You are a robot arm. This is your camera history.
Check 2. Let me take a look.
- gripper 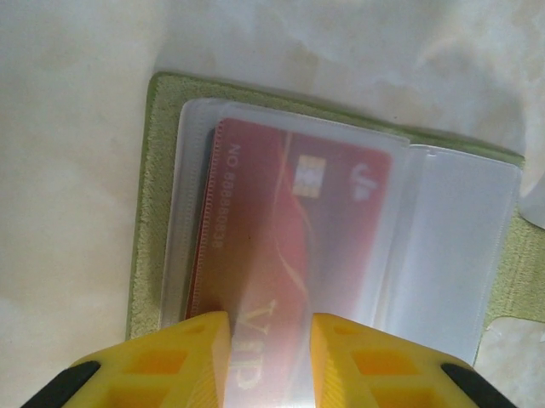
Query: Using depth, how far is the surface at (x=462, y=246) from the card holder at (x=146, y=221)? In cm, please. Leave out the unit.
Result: 11.6
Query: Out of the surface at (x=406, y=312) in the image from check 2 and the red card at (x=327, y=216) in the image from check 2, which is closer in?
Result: red card at (x=327, y=216) in the image from check 2
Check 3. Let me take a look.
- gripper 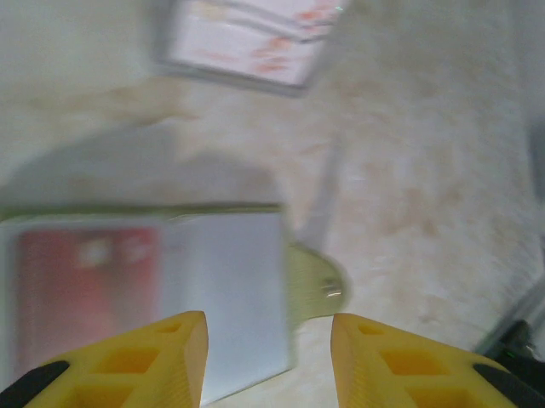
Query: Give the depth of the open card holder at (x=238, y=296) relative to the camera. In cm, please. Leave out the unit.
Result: 18.6
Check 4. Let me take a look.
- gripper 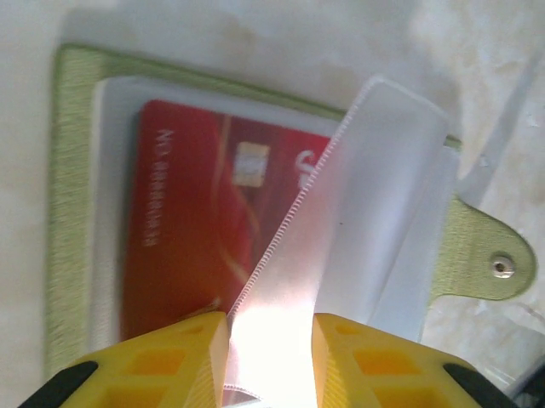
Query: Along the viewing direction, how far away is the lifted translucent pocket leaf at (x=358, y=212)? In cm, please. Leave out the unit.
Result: 11.6
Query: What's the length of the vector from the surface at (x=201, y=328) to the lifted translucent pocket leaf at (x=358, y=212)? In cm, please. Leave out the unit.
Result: 6.5
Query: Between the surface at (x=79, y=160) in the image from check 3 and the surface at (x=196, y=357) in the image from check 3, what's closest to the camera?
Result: surface at (x=196, y=357) in the image from check 3
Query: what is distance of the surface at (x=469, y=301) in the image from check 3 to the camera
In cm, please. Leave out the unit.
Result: 37.1
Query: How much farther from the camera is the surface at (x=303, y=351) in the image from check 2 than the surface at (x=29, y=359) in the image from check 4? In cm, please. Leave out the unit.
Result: 2.7
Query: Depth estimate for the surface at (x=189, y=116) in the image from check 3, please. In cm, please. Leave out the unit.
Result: 18.6
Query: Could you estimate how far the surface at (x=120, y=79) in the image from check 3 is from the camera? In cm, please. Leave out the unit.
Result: 16.6
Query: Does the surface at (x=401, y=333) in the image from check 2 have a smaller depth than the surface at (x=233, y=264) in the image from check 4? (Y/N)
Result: N
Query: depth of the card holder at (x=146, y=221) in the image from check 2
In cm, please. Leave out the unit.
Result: 8.6
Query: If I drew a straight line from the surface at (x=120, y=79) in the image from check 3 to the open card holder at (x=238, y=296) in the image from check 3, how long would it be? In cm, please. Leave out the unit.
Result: 12.9
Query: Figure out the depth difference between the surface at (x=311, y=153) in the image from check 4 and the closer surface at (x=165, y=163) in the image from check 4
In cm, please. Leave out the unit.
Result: 2.2
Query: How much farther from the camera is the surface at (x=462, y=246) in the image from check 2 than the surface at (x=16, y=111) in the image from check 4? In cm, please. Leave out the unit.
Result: 6.2
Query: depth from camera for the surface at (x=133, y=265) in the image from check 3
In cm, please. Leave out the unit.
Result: 15.2
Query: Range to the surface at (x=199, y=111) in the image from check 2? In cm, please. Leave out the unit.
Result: 8.2
